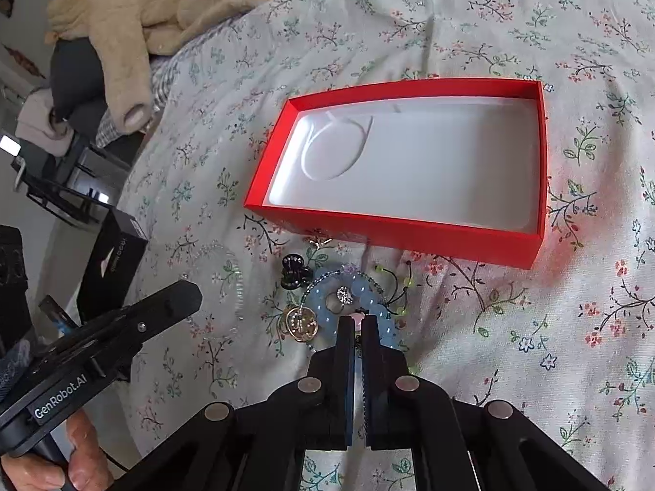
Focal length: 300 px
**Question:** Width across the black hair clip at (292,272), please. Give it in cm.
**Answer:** To fit around the black hair clip at (292,272), the fingers should spread 2 cm.

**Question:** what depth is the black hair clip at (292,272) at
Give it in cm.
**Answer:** In camera coordinates, the black hair clip at (292,272) has a depth of 21 cm.

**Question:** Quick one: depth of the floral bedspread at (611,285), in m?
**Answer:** From the viewpoint of this photo, the floral bedspread at (611,285) is 0.13 m away.

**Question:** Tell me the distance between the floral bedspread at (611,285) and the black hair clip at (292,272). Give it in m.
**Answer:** The straight-line distance between the floral bedspread at (611,285) and the black hair clip at (292,272) is 0.21 m.

